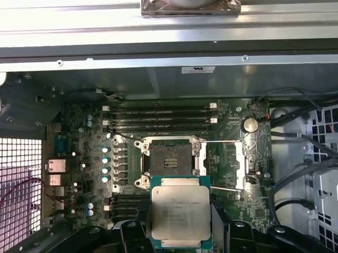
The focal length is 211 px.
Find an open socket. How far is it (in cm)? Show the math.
Pixel: (170, 161)
Endpoints: (140, 163), (203, 161)
Span in the image = √((203 - 140)² + (163 - 161)²) = 63 px
Real span ≈ 8.8 cm
Distance = focal length × real span / span in the image = 211 × 8.8 / 63 = 29.5 cm
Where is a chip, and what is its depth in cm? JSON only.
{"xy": [179, 208], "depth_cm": 15.3}
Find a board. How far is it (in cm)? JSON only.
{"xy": [238, 211], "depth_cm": 29.0}
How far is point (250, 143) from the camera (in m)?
0.297
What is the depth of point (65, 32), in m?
0.159
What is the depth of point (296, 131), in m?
0.314
